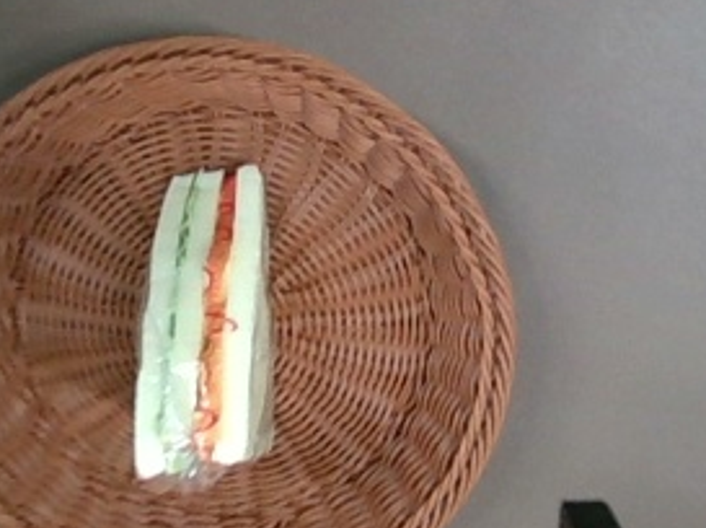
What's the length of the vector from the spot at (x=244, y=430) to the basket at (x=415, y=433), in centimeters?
About 12.8 centimeters
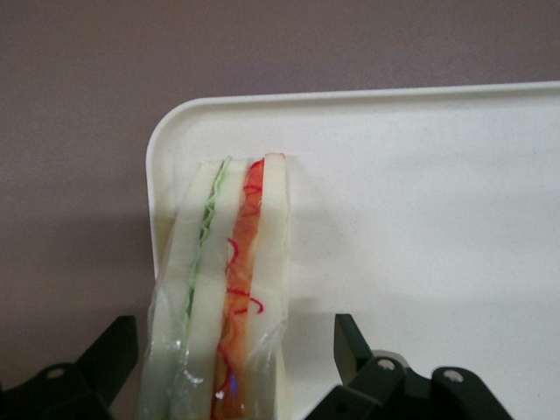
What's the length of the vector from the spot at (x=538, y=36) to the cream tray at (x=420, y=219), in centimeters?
About 11.2 centimeters
